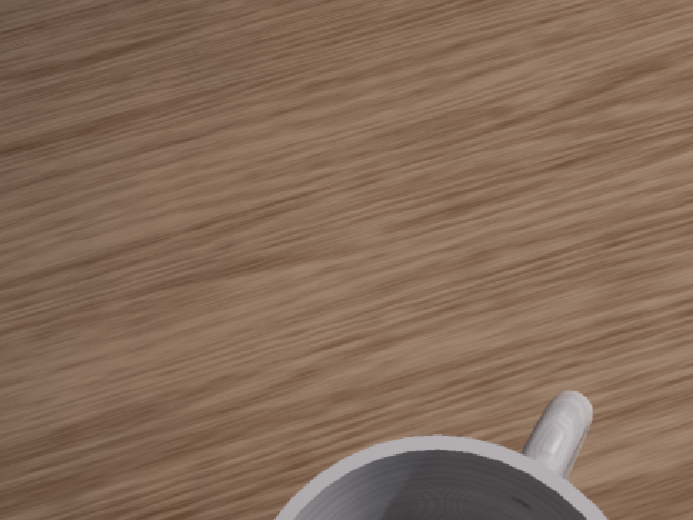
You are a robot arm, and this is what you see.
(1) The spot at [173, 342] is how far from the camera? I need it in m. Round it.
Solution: 0.28 metres
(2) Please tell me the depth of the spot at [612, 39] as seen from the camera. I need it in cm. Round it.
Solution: 37 centimetres
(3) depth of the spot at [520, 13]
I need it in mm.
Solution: 392 millimetres
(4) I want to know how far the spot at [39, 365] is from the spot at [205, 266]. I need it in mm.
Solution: 84 millimetres
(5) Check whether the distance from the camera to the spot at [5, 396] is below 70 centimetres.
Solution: Yes
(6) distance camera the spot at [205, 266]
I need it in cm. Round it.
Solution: 30 centimetres
